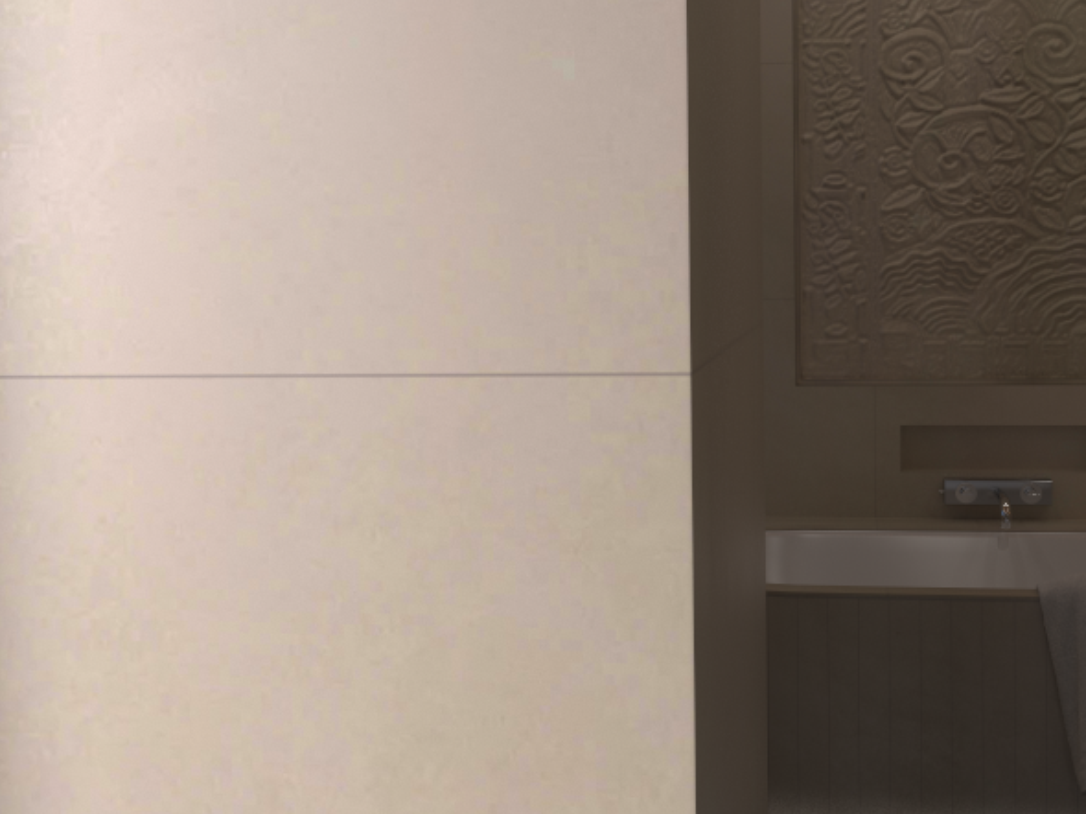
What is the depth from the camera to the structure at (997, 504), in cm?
427.6
